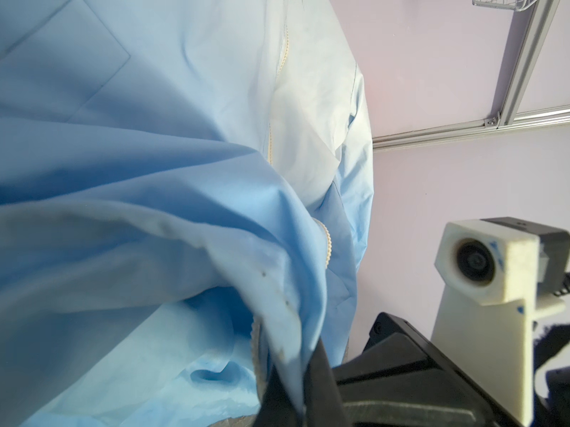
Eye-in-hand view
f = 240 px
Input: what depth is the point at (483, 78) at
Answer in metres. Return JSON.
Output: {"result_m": 0.565}
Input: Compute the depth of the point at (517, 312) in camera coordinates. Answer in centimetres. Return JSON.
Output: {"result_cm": 9.9}
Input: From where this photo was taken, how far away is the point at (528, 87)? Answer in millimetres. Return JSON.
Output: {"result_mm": 547}
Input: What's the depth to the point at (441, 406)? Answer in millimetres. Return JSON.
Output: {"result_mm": 98}
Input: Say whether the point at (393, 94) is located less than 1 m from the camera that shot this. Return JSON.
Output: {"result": true}
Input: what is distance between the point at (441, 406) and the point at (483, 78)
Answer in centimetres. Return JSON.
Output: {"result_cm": 74.0}
